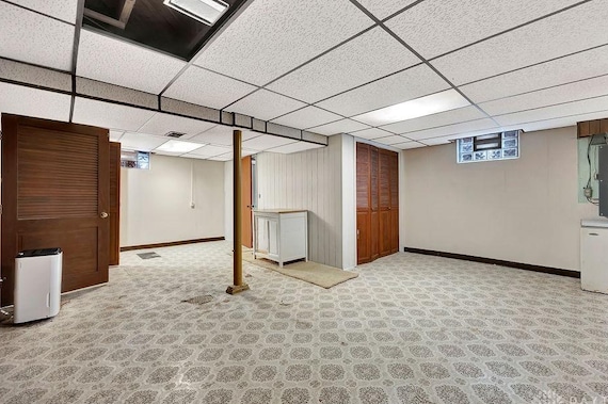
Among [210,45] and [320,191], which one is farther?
[320,191]

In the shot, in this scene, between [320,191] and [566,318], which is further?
[320,191]

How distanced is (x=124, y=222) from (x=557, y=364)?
8.02 metres

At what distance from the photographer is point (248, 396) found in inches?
74.7

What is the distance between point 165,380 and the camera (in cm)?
208

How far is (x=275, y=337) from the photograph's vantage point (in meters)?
2.64

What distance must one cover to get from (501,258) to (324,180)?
3.75 m

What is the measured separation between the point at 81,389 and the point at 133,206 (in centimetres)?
572

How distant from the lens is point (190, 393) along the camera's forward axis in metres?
1.93

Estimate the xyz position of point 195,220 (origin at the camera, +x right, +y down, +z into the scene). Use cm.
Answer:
(-313, 51, 797)

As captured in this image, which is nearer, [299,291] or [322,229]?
[299,291]

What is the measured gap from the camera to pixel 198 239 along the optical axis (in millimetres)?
8069

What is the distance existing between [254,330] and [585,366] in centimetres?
281

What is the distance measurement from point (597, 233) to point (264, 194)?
6.15 metres

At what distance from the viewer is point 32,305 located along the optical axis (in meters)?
3.03

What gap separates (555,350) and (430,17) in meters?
2.92

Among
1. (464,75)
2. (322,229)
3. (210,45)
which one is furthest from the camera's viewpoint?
(322,229)

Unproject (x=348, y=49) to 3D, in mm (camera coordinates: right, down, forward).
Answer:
(355, -1212, 2064)

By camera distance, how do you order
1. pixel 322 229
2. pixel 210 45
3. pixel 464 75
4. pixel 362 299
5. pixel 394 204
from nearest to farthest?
pixel 210 45, pixel 464 75, pixel 362 299, pixel 322 229, pixel 394 204

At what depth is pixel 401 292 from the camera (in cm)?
378

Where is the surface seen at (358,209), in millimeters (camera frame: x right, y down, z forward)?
(1128, 141, 5387)

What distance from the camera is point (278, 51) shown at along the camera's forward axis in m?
2.10

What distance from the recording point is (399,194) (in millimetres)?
6619
